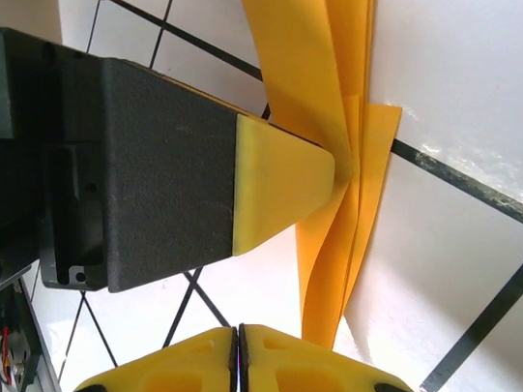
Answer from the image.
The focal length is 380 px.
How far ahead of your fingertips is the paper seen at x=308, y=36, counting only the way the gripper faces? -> 8 cm
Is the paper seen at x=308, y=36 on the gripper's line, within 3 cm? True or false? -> False
